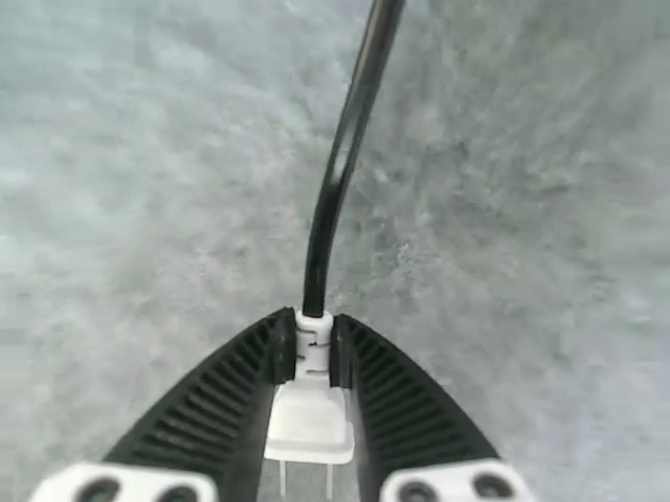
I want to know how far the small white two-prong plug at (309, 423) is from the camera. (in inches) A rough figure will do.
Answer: 5 inches
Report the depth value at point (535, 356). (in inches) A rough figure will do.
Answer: 7 inches
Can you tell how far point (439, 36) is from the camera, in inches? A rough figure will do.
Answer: 5 inches
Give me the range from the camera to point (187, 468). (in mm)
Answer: 77 millimetres
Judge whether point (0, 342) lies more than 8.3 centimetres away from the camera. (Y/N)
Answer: Y
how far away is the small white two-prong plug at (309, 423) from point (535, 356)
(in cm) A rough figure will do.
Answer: 9 centimetres
